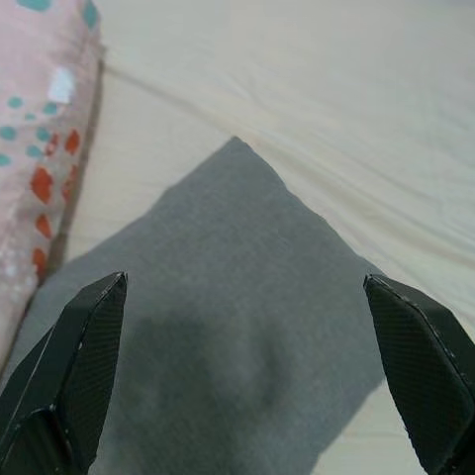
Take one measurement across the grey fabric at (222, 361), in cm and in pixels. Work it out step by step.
Actual size ≈ 21.5 cm
Edges: (101, 244), (319, 454)
Size in the image = √((319 - 101)² + (454 - 244)²) = 303 px
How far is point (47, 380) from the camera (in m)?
0.070
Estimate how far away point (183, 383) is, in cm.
24.3
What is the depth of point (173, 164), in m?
0.454
